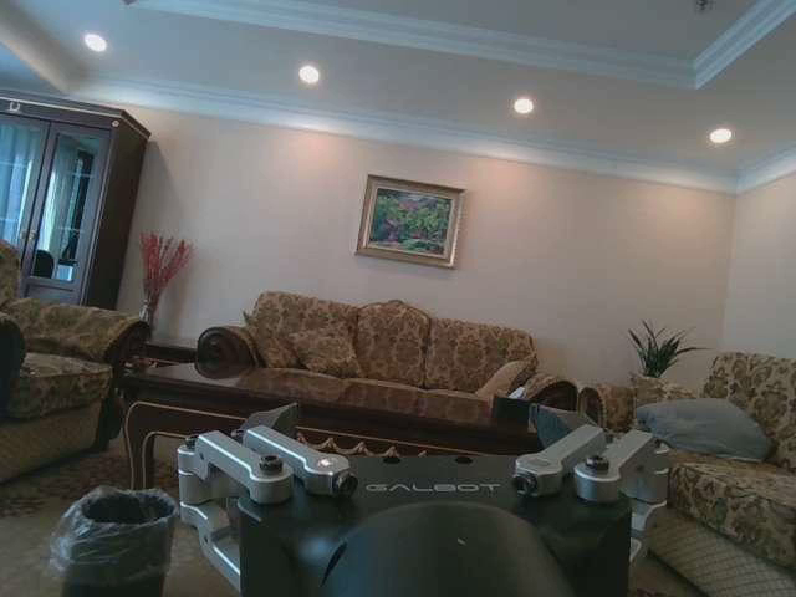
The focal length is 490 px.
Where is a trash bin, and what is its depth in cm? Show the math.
Position in the image: (115, 539)
Edge pixels: (52, 541), (172, 541)
Size in the image = 172 − 52 = 120 px
Real size ≈ 24.6 cm
Depth = focal length × real size / size in the image = 490 × 24.6 / 120 = 100.5 cm
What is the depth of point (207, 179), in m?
3.703
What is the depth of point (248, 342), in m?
2.810
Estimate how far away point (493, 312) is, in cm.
366.4
